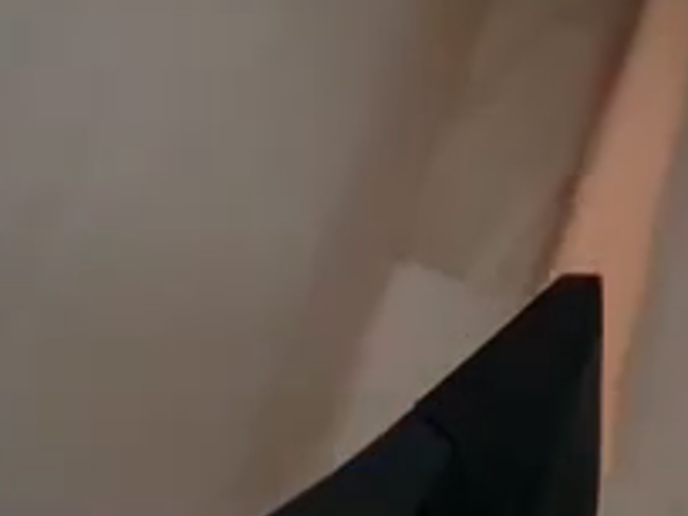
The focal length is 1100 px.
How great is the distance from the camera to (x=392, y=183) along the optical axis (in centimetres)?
21.4

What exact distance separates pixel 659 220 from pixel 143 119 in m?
0.105

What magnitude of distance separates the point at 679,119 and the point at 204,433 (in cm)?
11.5

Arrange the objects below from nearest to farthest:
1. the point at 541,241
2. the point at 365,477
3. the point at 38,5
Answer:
the point at 365,477 → the point at 38,5 → the point at 541,241

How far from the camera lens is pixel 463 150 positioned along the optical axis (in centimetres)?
21.8

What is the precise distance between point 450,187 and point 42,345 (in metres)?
0.076

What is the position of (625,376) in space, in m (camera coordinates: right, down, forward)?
(0.058, 0.025, 0.224)

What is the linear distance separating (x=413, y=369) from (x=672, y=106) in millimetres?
79

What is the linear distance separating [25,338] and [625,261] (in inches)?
4.34

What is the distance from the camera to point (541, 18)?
0.223m

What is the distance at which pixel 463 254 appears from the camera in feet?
0.713

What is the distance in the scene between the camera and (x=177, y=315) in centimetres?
20.4

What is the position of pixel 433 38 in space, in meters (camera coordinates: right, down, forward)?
(0.018, -0.044, 0.217)

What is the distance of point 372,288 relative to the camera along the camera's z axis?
213 mm

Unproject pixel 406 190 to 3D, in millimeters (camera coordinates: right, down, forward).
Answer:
(12, -13, 215)

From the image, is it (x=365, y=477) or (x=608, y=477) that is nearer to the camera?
(x=365, y=477)

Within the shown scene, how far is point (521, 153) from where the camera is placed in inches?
8.70

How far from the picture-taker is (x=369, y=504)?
65mm

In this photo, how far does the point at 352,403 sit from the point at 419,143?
0.051 m

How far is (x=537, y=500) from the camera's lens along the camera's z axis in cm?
6.5

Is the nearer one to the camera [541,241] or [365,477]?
[365,477]

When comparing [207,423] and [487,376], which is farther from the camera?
[207,423]

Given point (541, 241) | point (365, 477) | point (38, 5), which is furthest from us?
point (541, 241)
